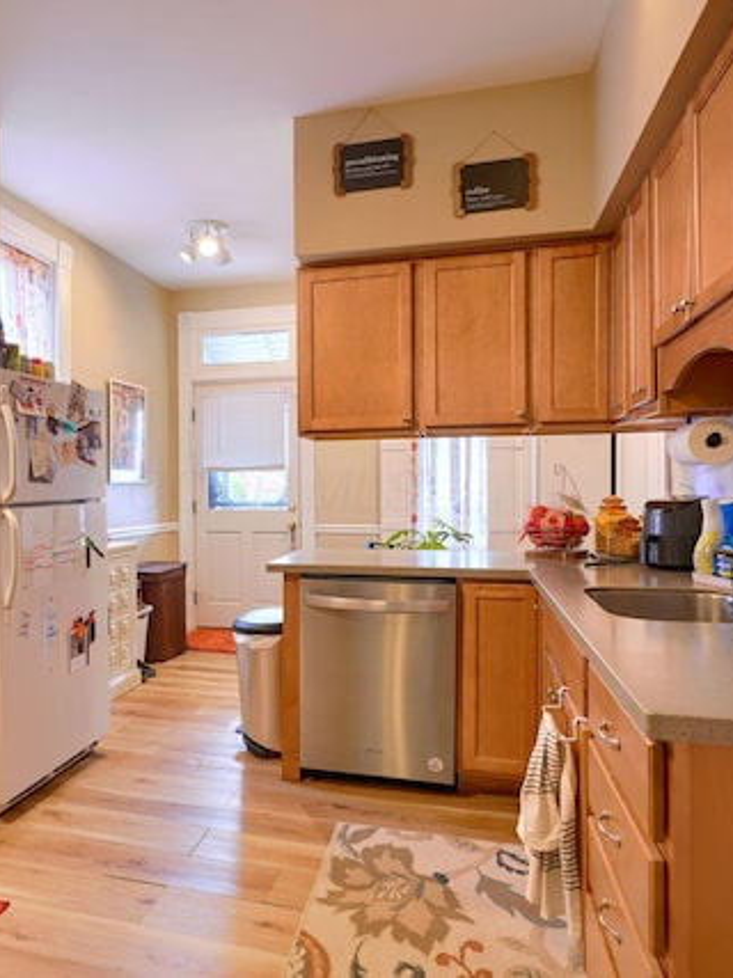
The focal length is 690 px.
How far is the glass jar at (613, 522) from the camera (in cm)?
281.2
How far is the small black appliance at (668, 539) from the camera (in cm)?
238.1
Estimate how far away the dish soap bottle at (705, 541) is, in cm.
219.5
